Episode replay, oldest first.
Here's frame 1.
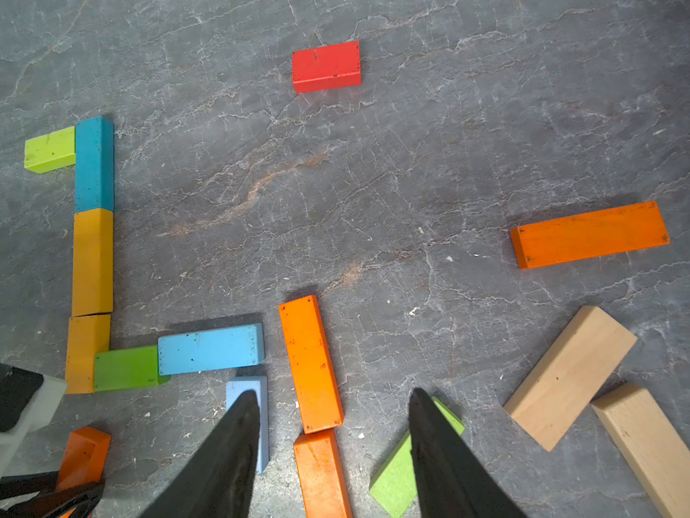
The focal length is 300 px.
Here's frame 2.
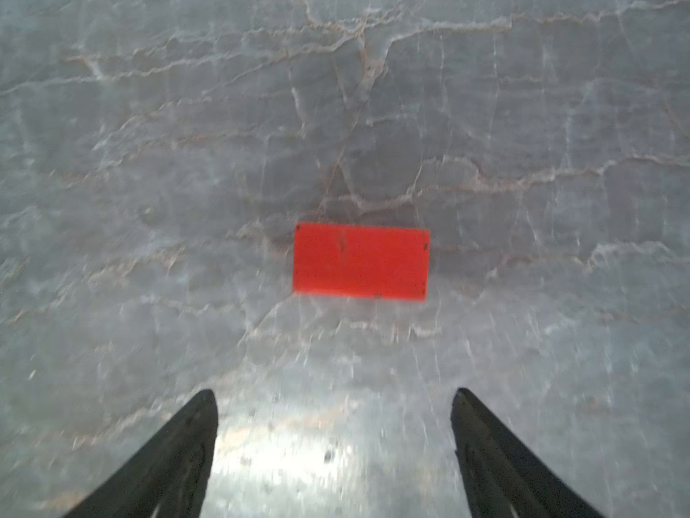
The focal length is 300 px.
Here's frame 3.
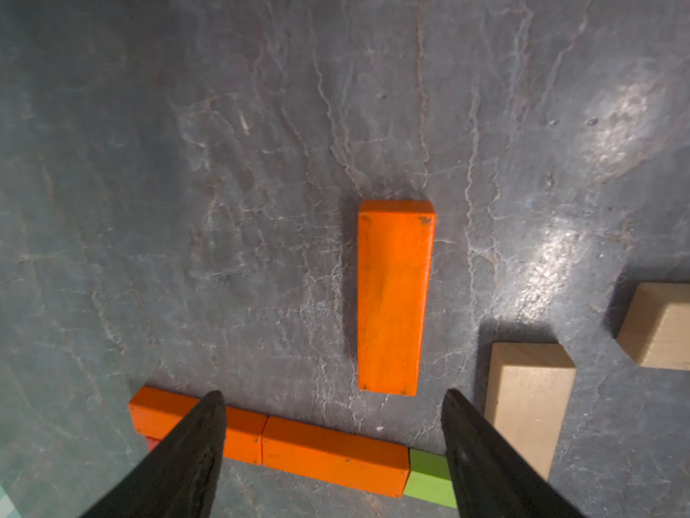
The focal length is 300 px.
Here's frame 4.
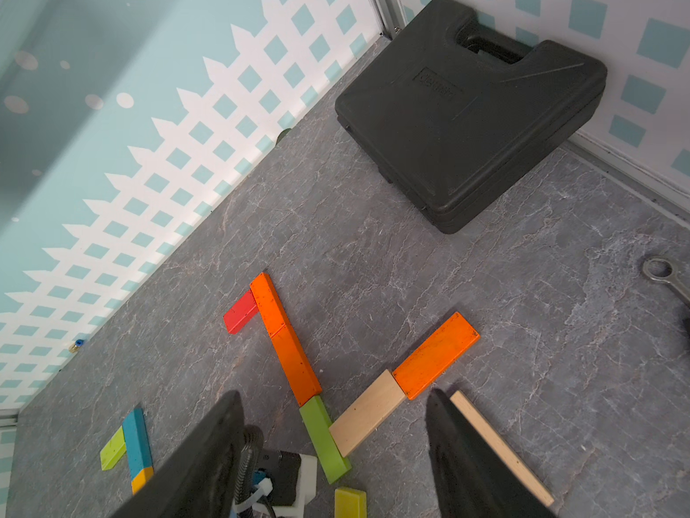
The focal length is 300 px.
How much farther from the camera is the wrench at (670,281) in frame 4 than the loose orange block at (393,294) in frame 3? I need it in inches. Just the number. 4.1
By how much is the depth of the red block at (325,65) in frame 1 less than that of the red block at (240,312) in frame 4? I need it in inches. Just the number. 7.0
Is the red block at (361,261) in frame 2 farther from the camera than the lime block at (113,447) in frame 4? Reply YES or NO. NO
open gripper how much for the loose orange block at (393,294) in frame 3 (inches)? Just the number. 1.2
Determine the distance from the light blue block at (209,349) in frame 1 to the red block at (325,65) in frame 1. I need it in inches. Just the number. 9.6
